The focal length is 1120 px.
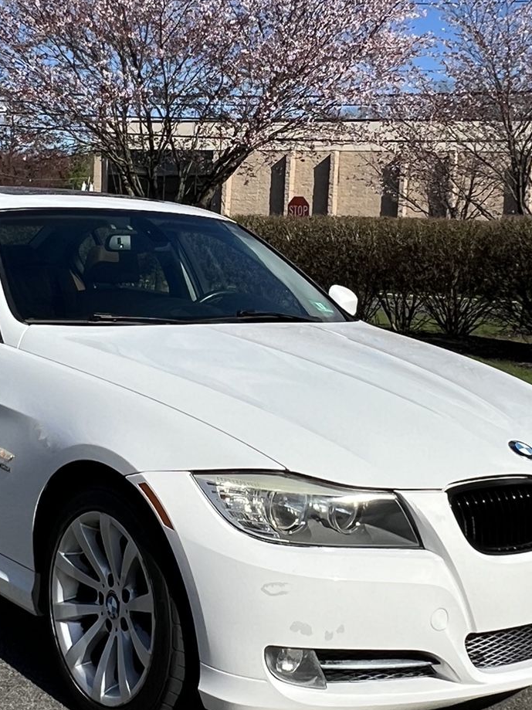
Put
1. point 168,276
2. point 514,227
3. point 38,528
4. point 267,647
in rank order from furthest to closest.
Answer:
point 514,227 → point 168,276 → point 38,528 → point 267,647

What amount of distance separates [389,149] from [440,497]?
25797 mm

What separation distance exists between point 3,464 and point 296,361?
100 cm

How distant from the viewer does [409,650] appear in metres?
2.97

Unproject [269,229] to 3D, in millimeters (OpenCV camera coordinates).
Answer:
(54, -1796, 15945)

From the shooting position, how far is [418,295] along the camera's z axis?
1395 centimetres

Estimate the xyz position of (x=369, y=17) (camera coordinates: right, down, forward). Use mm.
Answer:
(1803, -5847, 19082)

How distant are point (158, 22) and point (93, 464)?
16106mm

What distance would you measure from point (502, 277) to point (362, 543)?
10536 mm

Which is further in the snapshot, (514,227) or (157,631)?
(514,227)

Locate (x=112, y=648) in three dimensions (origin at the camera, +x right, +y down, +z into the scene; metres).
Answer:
(-0.45, 0.84, 3.31)

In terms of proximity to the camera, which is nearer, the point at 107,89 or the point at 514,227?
the point at 514,227

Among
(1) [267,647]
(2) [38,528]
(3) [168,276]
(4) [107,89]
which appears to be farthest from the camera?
(4) [107,89]

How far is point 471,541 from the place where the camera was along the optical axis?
3.04 metres

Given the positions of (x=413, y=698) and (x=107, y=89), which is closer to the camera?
(x=413, y=698)

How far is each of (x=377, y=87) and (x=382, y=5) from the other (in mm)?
1492

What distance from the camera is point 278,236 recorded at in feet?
51.5

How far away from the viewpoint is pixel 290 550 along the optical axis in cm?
288

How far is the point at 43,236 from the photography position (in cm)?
431

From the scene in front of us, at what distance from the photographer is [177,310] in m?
4.23

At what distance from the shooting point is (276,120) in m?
19.1

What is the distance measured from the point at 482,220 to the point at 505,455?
408 inches

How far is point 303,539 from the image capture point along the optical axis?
292 centimetres
